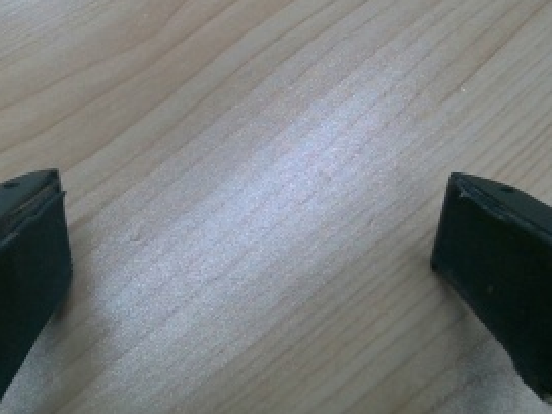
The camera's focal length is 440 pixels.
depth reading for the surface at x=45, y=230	76 millimeters
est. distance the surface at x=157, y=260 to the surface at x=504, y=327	70 millimeters
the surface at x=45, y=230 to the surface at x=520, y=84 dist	134 millimeters
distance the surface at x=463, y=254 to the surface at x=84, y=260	81 millimeters
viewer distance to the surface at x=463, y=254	90 millimeters
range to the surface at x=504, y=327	82 millimeters
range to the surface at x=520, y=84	137 millimeters
